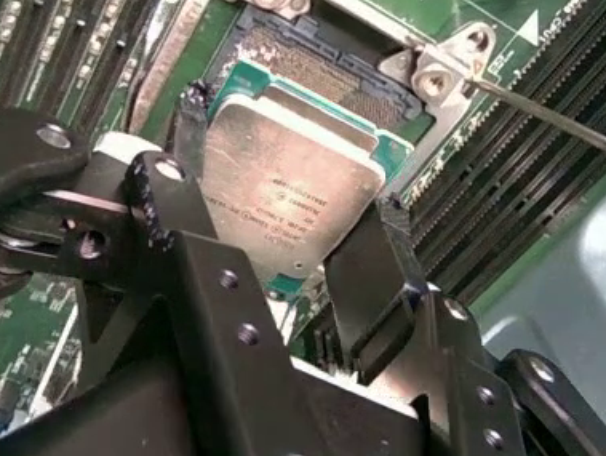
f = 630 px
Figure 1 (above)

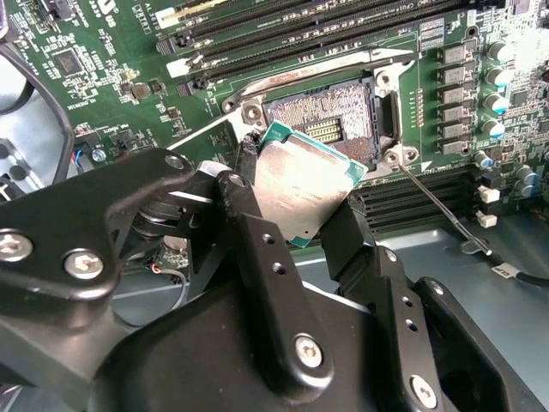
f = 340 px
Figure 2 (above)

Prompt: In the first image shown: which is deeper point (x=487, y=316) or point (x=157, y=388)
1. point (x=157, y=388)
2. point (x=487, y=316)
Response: 2

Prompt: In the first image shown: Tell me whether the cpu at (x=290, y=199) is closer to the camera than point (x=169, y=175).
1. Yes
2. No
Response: 2

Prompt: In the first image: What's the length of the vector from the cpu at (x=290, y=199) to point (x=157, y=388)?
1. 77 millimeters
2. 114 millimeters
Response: 1

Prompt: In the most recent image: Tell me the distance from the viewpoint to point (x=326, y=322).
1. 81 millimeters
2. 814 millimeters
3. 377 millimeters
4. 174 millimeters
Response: 1

